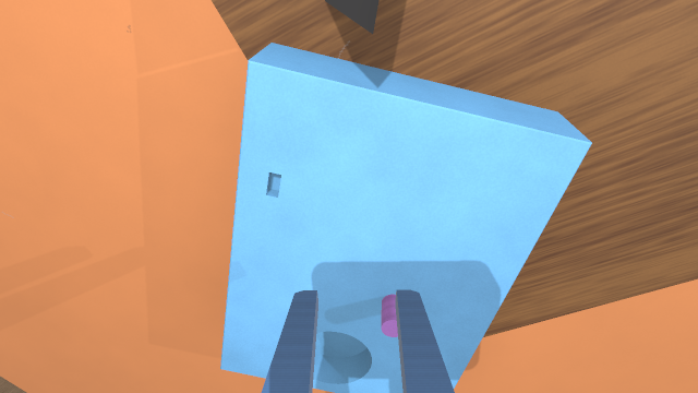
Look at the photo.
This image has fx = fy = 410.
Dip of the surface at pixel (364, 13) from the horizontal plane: 70°
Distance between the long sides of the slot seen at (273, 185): 0.5 centimeters
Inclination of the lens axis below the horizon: 60°
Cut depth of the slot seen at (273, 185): 0.5 centimeters
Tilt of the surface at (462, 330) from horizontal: 0°
